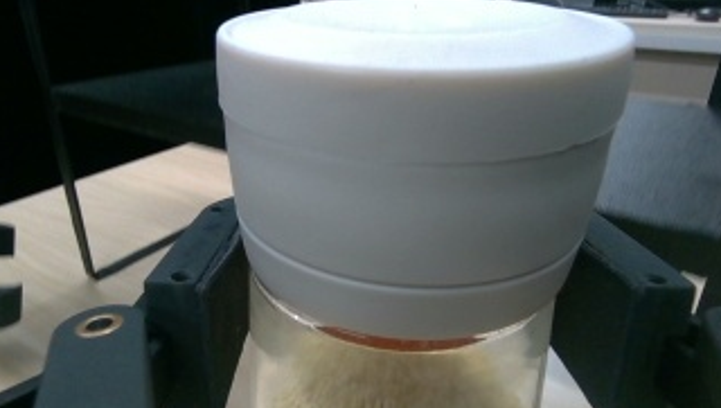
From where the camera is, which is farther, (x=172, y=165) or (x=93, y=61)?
(x=93, y=61)

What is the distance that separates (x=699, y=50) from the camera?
1.130 metres

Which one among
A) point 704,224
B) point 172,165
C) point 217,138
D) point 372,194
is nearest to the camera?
point 372,194

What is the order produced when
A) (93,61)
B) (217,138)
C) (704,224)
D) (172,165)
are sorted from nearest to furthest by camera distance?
(704,224)
(217,138)
(172,165)
(93,61)

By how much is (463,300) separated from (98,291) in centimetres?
33.3

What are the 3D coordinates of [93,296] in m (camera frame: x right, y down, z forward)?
(-0.181, 0.063, 0.328)

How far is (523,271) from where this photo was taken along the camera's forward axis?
0.069 m

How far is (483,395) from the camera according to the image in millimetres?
76

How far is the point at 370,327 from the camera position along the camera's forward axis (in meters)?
0.069

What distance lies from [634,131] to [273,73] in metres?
0.209

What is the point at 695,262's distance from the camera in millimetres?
134

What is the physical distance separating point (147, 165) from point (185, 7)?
936mm

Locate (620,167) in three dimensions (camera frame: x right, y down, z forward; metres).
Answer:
(0.092, -0.013, 0.175)

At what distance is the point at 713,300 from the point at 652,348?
0.078m

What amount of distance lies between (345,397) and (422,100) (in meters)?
0.046

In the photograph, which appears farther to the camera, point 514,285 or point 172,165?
point 172,165

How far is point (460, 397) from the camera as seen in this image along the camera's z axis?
0.243ft

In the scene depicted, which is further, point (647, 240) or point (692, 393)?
point (647, 240)

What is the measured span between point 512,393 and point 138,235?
1.282 ft

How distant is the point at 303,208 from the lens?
6.4 centimetres

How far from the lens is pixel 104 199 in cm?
47.1

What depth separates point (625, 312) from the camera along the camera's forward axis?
76 mm

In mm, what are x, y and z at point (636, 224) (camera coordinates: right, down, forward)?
(77, 6, 139)
